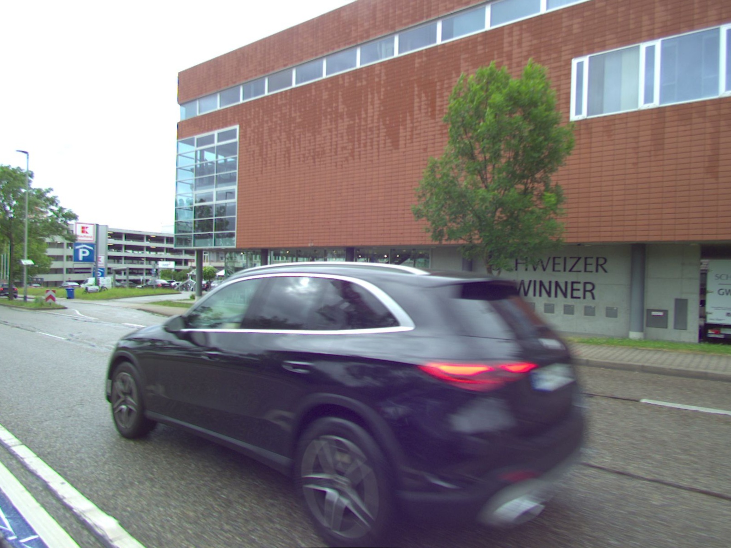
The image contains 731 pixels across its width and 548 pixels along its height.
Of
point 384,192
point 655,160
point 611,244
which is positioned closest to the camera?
point 655,160

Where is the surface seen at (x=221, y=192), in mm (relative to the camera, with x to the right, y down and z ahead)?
(-10354, -5725, 32449)

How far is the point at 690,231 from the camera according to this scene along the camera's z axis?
17.2 metres

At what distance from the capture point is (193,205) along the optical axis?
3424 centimetres

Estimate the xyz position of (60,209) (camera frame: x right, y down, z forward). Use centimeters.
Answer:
(-2395, -492, 3516)

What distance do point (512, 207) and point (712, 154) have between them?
863 cm

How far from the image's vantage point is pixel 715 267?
73.7 feet

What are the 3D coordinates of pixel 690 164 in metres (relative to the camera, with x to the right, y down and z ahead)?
(11.99, -3.96, 17.19)

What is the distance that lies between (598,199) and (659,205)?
2.12 metres

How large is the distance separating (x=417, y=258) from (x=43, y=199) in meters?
42.4

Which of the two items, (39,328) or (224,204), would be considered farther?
(224,204)

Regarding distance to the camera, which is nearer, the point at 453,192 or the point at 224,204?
the point at 453,192

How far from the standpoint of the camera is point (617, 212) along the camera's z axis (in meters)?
18.5

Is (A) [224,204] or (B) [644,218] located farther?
(A) [224,204]

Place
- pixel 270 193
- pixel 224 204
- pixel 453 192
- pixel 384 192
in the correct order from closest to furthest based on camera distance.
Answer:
pixel 453 192, pixel 384 192, pixel 270 193, pixel 224 204

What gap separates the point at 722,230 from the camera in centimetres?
1666

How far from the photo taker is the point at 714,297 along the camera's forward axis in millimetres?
18441

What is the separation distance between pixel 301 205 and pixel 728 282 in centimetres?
2110

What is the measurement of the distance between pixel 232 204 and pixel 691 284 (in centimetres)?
2646

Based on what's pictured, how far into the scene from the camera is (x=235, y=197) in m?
31.5

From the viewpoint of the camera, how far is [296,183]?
2834 centimetres

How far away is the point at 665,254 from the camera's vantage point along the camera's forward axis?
1934 cm

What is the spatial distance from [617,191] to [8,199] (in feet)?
126
